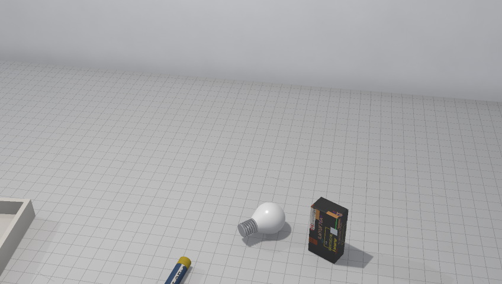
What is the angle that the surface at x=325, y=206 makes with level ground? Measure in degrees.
0°
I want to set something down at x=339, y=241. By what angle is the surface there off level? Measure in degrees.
90°
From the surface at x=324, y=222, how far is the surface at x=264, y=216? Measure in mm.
74 millimeters
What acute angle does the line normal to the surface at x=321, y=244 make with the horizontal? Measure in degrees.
0°
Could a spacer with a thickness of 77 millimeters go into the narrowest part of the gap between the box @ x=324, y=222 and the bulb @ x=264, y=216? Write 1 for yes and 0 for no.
0
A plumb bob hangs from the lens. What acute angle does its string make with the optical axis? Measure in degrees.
56°
